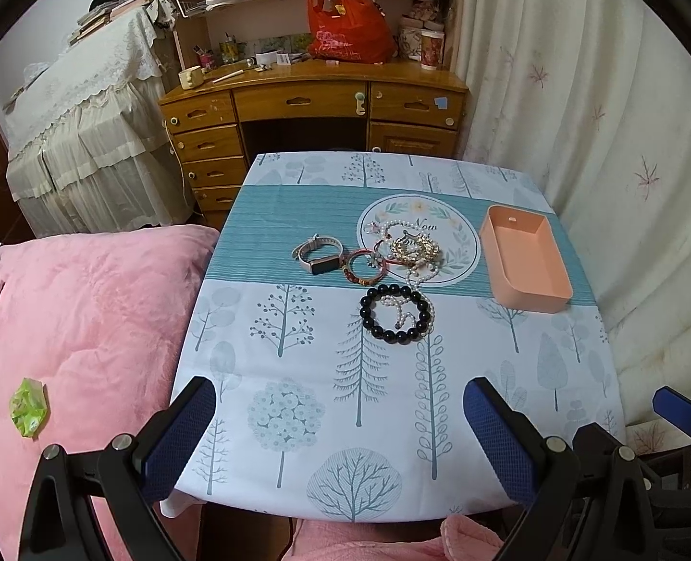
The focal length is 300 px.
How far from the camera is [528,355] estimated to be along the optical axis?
1.128ft

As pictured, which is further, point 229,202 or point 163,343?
point 229,202

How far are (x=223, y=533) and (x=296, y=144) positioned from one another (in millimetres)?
1477

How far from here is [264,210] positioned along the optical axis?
50.7 centimetres

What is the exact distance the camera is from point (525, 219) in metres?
0.455

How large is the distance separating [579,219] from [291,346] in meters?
0.575

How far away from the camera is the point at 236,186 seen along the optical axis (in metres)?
1.235

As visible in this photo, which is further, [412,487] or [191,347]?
[191,347]

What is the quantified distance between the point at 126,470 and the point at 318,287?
0.365m

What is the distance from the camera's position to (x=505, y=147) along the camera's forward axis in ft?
2.161

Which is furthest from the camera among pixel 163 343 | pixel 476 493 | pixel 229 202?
pixel 229 202

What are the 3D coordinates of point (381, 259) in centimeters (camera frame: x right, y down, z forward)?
(5.2, -3.1, 42.8)

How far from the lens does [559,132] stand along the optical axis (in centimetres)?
46.8

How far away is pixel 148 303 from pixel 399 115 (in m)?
0.984

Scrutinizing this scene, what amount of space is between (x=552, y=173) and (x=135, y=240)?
106.2cm

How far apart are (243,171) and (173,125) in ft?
1.273

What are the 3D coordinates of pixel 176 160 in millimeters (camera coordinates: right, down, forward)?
(-802, -587, 1165)

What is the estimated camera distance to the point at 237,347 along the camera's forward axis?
14.04 inches

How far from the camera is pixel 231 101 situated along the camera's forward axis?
35.76 inches

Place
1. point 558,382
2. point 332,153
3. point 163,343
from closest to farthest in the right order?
point 558,382 < point 163,343 < point 332,153

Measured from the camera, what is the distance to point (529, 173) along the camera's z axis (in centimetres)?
62.7

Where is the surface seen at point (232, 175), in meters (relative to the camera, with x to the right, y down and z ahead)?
(-0.497, -0.474, 1.193)

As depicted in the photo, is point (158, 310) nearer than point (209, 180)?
Yes
